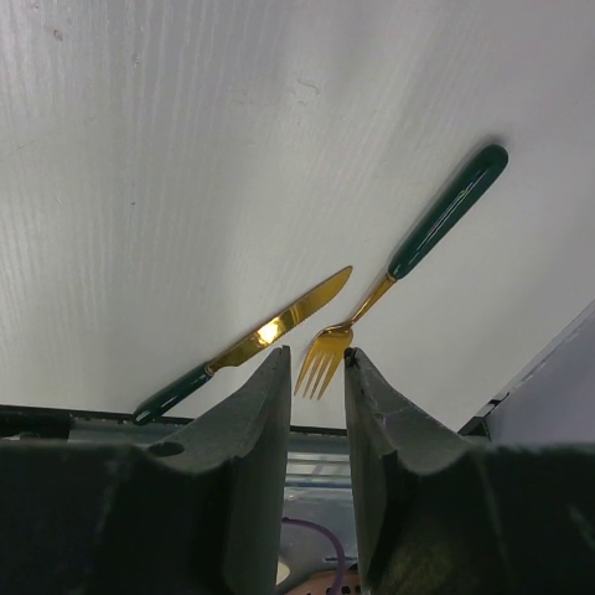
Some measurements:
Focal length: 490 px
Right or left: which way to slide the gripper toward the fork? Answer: right
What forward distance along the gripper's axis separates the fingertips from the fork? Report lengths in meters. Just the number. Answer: 0.095
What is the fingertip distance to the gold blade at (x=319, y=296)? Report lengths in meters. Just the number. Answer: 0.123
